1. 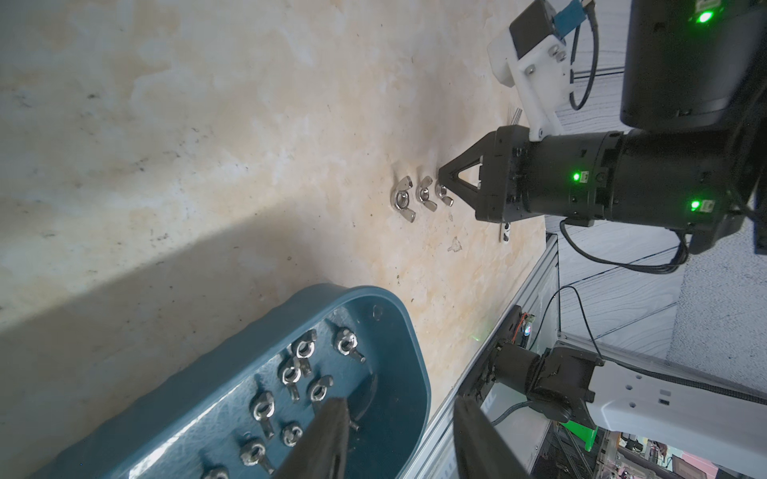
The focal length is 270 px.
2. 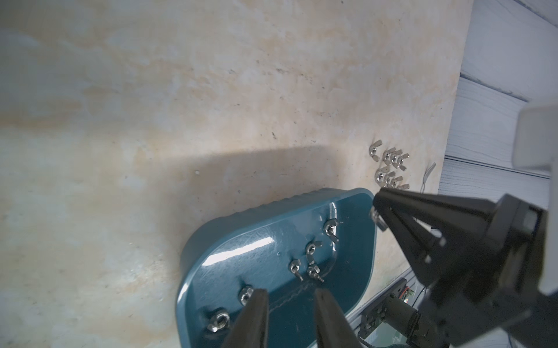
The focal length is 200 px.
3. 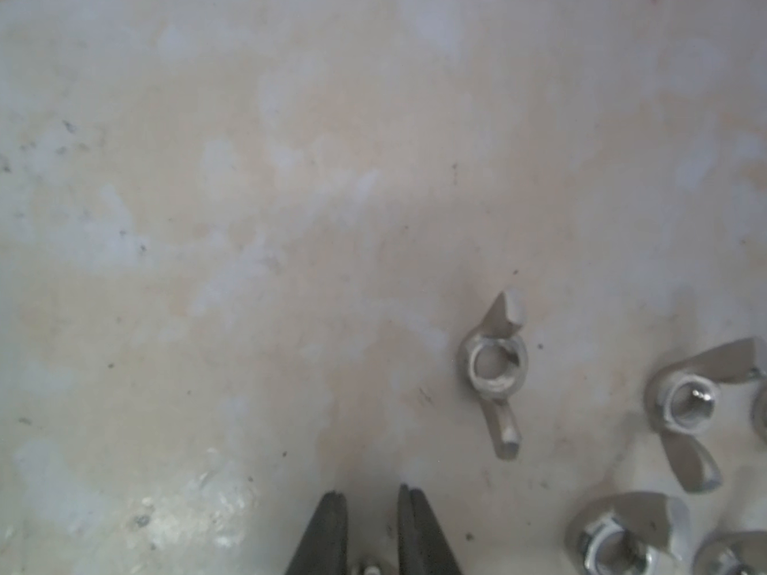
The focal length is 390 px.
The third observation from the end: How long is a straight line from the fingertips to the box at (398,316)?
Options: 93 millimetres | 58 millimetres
93 millimetres

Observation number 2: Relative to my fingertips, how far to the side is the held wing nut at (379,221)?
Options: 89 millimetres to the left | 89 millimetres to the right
89 millimetres to the right

